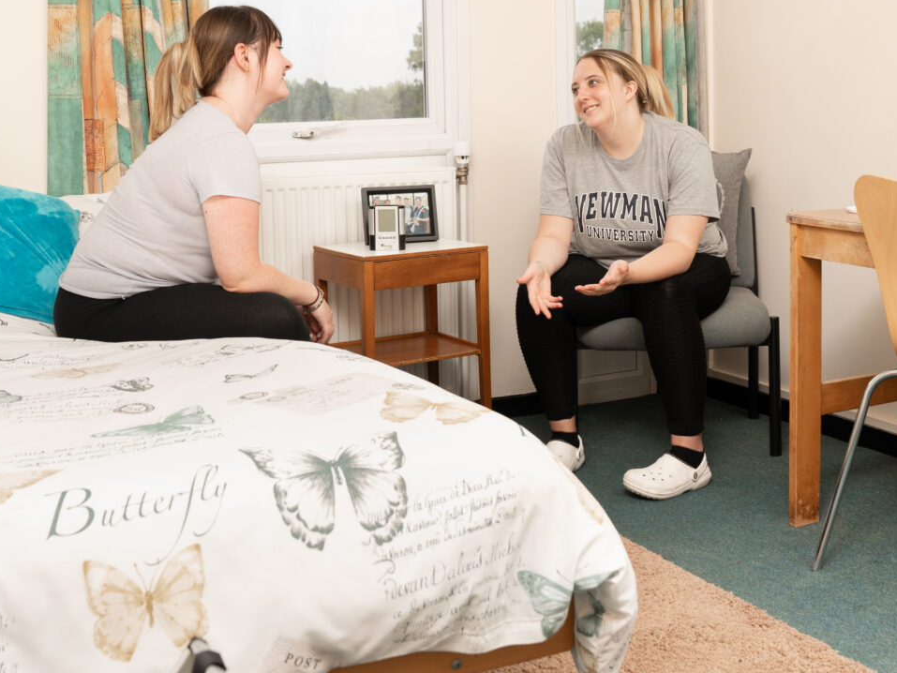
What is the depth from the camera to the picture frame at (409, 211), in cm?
346.5
